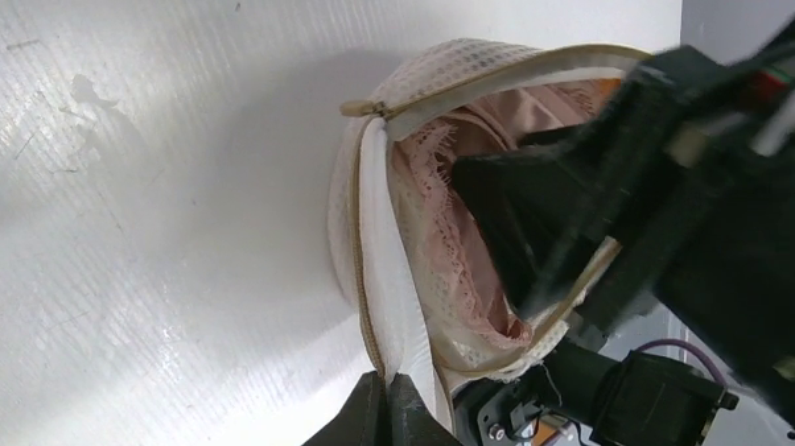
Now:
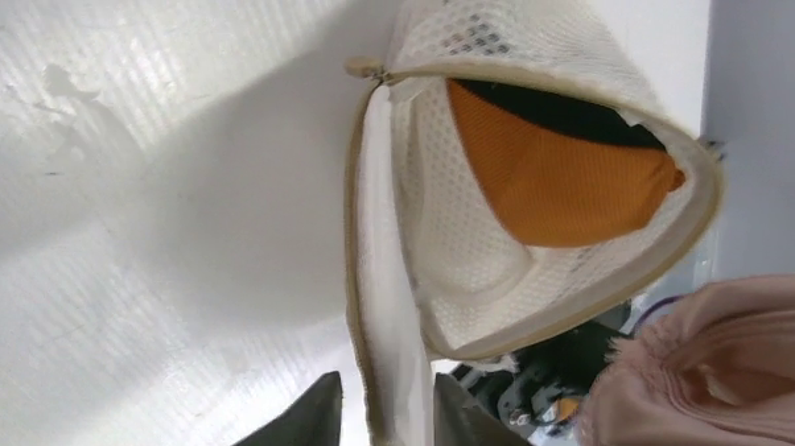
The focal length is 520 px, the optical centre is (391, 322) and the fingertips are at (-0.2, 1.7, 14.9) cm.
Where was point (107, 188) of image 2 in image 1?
[119, 187]
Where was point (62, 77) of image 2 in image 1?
[87, 86]
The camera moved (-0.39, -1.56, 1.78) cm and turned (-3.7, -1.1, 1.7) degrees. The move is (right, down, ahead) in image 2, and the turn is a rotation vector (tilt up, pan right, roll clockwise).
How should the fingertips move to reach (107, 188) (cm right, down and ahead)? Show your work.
Same point in image 1: (119, 187)
Lens distortion: small
Without the rotation = (119, 187) rotated by (3.7, 1.1, -1.7) degrees = (122, 160)
Shift in y = 160 − 188 = -28 px
Pixels from centre = 160 − 322 = -162 px
Depth = (focal length × move down − pixels from centre × move ahead) / shift = (520 × (-1.56) − (-162) × 1.78) / (-28) = (-811.2 − (-288.36)) / (-28) = -522.84 / (-28) = 18.7 cm
Right of the camera = (x − centre x) × depth / focal length = (107 − 391) × 18.7 / 520 = -10.2 cm
Down from the camera = (y − centre y) × depth / focal length = (188 − 322) × 18.7 / 520 = -4.8 cm
Offset = (right, down, depth) − fingertips = (-10.2, -4.8, 18.7) − (-0.2, 1.7, 14.9) = (-10.0, -6.5, 3.8) cm
Between the fingers? no
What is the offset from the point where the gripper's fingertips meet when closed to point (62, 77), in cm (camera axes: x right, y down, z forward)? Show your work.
Same point in image 1: (87, 86)
Lens distortion: small
Without the rotation = (87, 86) rotated by (3.7, 1.1, -1.7) degrees = (83, 57)
Shift in x = 83 − 62 = 21 px
Pixels from centre = 83 − 391 = -308 px
Depth = (focal length × move right − pixels from centre × move ahead) / shift = (520 × (-0.39) − (-308) × 1.78) / 21 = (-202.8 − (-548.24)) / 21 = 345.44 / 21 = 16.4 cm
Right of the camera ≈ -10.5 cm
Down from the camera ≈ -7.9 cm
Offset = (right, down, depth) − fingertips = (-10.5, -7.9, 16.4) − (-0.2, 1.7, 14.9) = (-10.3, -9.6, 1.5) cm
Between the fingers? no
